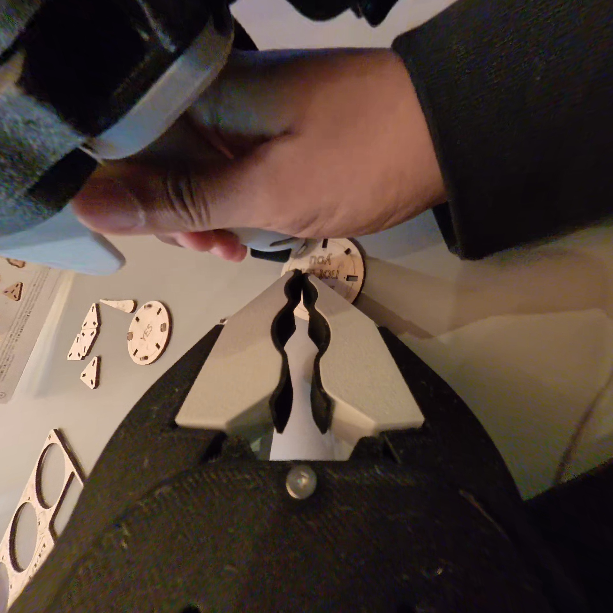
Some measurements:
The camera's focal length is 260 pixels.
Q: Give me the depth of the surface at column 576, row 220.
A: I'd say 77 millimeters.
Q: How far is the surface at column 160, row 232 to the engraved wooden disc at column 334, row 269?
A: approx 91 millimeters
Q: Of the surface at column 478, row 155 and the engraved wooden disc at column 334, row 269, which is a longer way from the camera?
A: the engraved wooden disc at column 334, row 269
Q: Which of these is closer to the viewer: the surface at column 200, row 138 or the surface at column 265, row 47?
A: Pretty sure it's the surface at column 200, row 138.
